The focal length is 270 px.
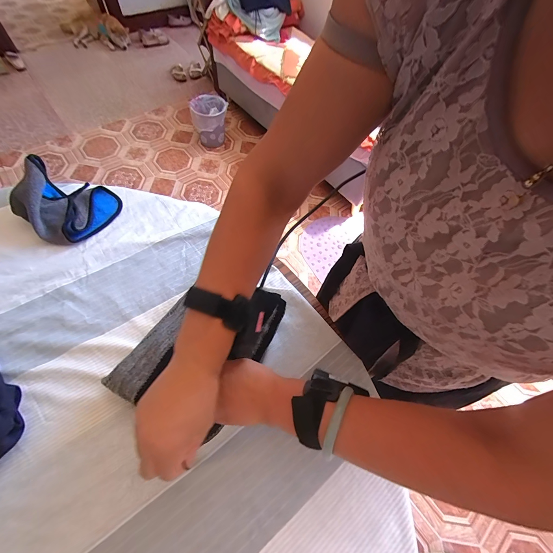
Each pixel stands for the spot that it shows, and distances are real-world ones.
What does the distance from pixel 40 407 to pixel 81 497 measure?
0.411 feet

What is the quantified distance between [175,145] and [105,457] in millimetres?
1919

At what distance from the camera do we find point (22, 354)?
1.244ft

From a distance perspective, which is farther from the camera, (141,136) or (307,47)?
(141,136)

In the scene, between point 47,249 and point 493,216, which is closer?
point 493,216

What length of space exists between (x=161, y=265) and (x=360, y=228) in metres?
1.251

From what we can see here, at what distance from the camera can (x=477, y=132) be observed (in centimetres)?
16.7

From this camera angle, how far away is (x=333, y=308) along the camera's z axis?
57.9cm

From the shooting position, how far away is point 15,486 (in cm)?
31.2

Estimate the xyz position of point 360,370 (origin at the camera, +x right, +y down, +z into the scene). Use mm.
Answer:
(130, 145, 411)

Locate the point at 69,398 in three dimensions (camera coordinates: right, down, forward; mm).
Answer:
(-278, 164, 359)

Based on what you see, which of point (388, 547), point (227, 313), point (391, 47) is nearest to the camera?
point (391, 47)

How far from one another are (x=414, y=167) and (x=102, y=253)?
1.613 feet

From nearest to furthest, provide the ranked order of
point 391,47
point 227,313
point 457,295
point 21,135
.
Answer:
1. point 391,47
2. point 457,295
3. point 227,313
4. point 21,135

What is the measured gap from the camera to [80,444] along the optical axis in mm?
337

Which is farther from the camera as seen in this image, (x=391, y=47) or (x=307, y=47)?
(x=307, y=47)

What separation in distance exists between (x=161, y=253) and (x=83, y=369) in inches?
8.30

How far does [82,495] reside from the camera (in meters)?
0.313

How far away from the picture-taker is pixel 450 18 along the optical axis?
145 mm

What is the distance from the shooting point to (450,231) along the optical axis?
0.199 meters

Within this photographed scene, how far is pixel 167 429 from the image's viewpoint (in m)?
0.235

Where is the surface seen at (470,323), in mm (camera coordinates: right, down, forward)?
(144, 35, 198)

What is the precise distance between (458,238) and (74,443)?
1.566 ft
